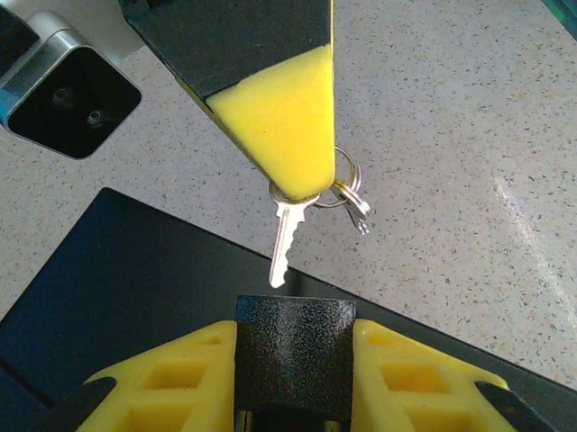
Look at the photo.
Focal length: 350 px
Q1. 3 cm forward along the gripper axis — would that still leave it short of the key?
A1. no

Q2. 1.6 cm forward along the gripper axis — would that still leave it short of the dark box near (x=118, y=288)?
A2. yes

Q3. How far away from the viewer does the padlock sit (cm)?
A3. 8.3 cm

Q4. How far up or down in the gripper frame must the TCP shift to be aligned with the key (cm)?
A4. 2.1 cm up

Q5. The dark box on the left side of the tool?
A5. yes

